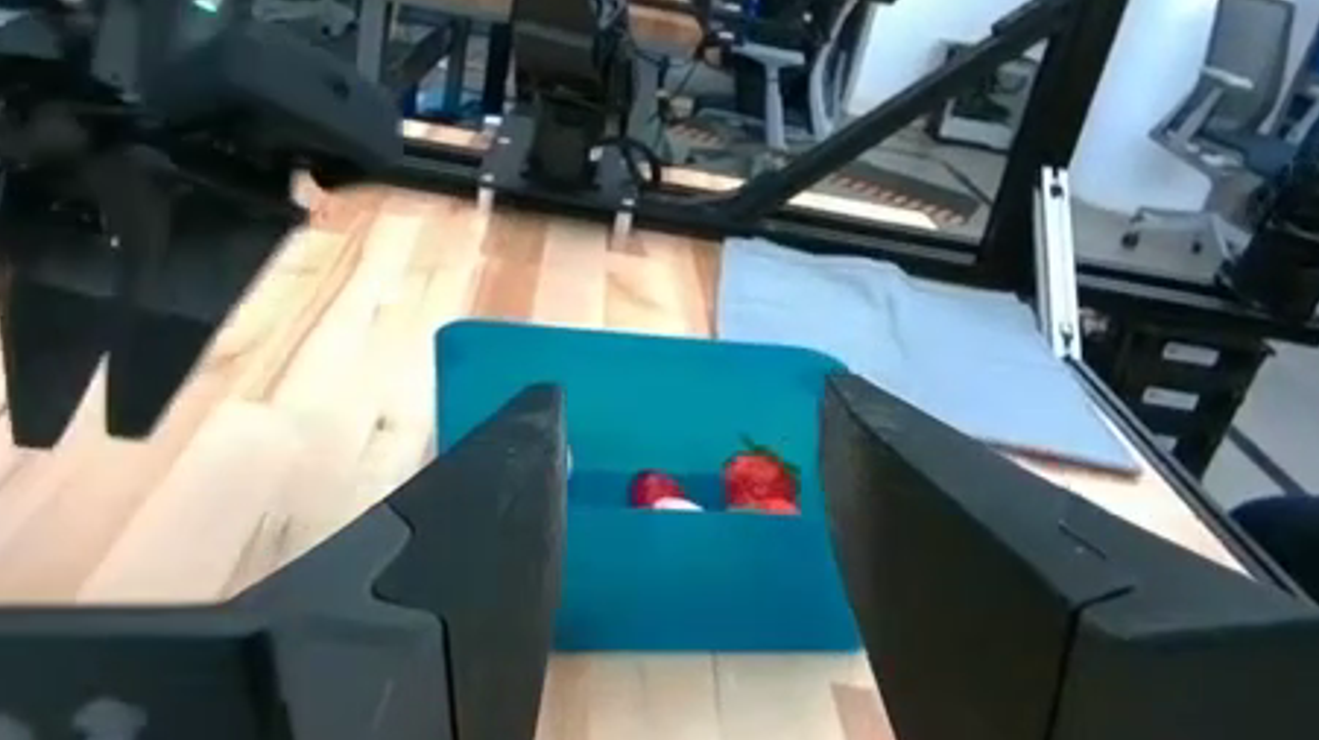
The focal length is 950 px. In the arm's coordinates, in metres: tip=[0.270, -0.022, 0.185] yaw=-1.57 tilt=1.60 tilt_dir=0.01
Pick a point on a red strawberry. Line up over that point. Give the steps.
Red strawberry: pixel (756, 475)
Spot straight below the gripper: below the image
Offset right in the image ≈ 0.087 m
Offset up in the image ≈ 0.260 m
Image right, in the arm's axes = (cos(yaw), sin(yaw)) = (cos(-1.57), sin(-1.57)) = (0.001, -1.000)
Image up, in the arm's axes = (-sin(yaw), cos(yaw)) = (1.000, 0.001)
Move = offset right × image right + offset up × image up = 0.087 × (0.001, -1.000) + 0.260 × (1.000, 0.001) = (0.260, -0.087) m
New position = tip + move = (0.270, -0.022) + (0.260, -0.087) = (0.530, -0.109) m
Distance to move = √(0.260² + (-0.087)²) = 0.274 m
Lined up before moving (within 0.02 m)? 0.274 ≥ 0.02, so no
